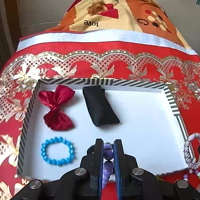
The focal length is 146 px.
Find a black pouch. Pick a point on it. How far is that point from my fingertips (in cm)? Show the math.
Where the fingertips would meet: at (106, 147), depth ≈ 13.1 cm
Black pouch: at (99, 106), depth ≈ 29.7 cm
Ahead = object depth − fingertip depth = 29.7 − 13.1 = 16.6 cm
Right of the fingertips ≈ -1.5 cm
Down from the fingertips ≈ -4.2 cm
Distance = √(ahead² + right² + down²) = √(16.6² + (-1.5)² + (-4.2)²) = 17.2 cm
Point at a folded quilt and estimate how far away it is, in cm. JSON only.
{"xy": [121, 11], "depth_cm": 48.4}
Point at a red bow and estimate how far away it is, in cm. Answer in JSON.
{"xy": [57, 107], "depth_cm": 29.4}
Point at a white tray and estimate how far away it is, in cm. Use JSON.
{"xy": [144, 125], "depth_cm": 32.1}
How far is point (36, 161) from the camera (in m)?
0.236
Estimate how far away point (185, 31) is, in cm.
77.2
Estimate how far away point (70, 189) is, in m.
0.062
